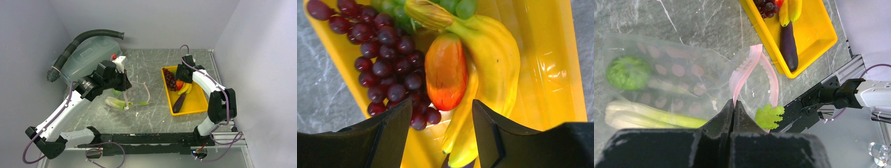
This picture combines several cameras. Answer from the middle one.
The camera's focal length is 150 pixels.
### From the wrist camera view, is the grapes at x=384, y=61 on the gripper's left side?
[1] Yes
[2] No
1

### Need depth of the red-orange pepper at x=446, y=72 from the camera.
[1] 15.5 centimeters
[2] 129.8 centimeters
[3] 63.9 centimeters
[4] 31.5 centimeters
1

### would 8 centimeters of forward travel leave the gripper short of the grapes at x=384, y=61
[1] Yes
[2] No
2

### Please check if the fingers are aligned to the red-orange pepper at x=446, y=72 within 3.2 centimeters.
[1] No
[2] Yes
2

